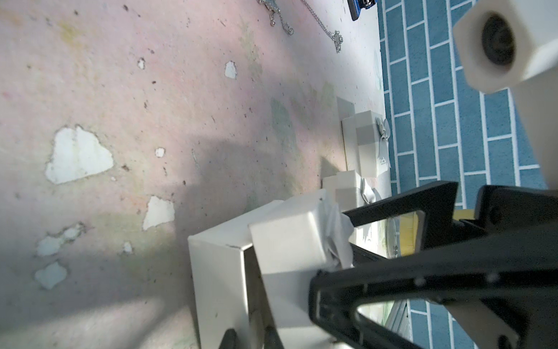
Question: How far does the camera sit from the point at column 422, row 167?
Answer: Roughly 61.6 centimeters.

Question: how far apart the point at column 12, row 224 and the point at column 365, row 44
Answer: Roughly 52.8 centimeters.

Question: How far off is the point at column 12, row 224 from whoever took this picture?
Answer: Roughly 5.9 centimeters.

